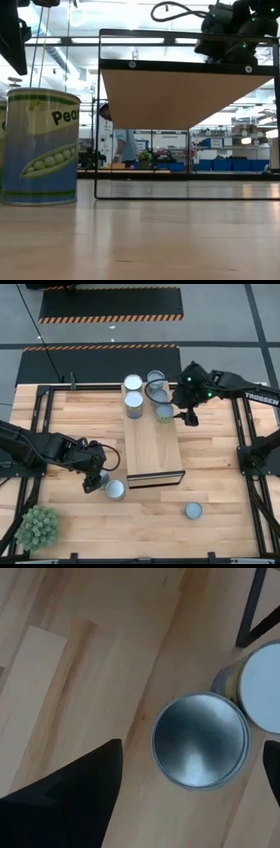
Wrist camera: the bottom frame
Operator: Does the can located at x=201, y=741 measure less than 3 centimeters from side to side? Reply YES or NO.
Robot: NO
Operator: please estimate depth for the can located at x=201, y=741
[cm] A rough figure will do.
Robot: It's about 17 centimeters away.
